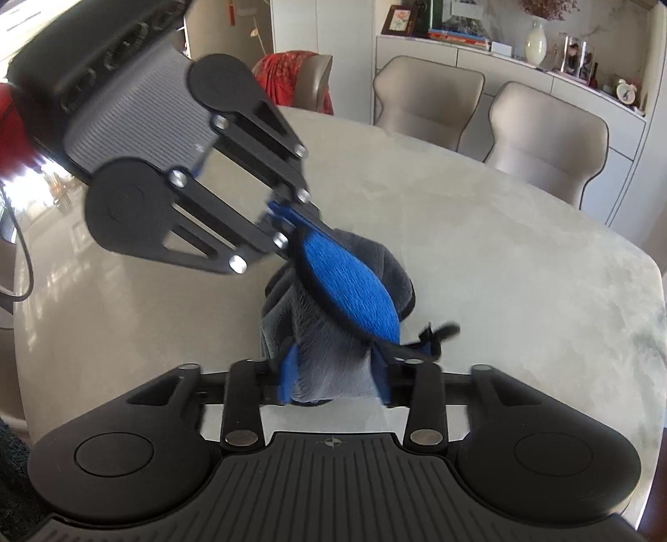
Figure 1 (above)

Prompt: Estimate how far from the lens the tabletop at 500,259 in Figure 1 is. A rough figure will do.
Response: About 38 cm from the camera.

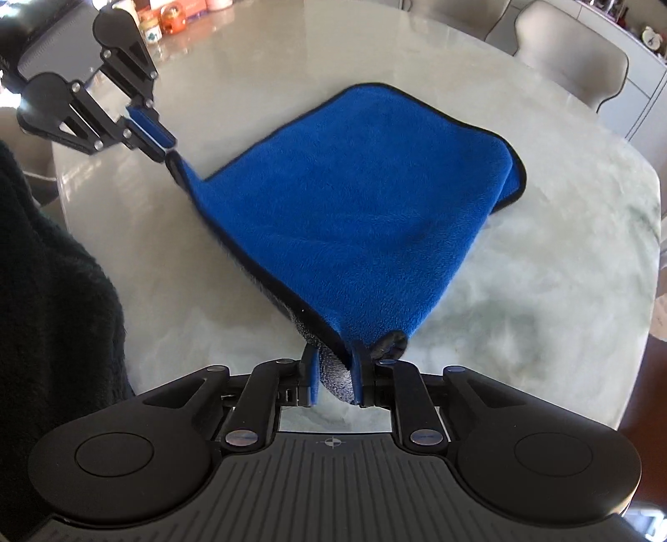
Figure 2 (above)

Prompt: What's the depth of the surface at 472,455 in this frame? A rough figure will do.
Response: The camera is 5 cm from the surface at 472,455.

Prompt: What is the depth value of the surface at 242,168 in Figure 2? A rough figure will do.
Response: It's roughly 32 cm from the lens.

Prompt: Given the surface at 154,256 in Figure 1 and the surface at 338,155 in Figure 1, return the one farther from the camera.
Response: It would be the surface at 338,155 in Figure 1.

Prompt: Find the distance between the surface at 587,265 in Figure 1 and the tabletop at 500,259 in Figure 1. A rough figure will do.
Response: ~17 cm

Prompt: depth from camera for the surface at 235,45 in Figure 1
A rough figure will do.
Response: The camera is 252 cm from the surface at 235,45 in Figure 1.

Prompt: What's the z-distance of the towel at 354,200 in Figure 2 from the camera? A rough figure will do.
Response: Somewhere near 30 cm.

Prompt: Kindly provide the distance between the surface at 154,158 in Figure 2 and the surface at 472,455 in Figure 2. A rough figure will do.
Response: The distance is about 27 cm.

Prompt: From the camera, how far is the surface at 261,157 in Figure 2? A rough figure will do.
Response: Somewhere near 33 cm.

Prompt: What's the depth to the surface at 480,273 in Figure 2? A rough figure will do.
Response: 27 cm.

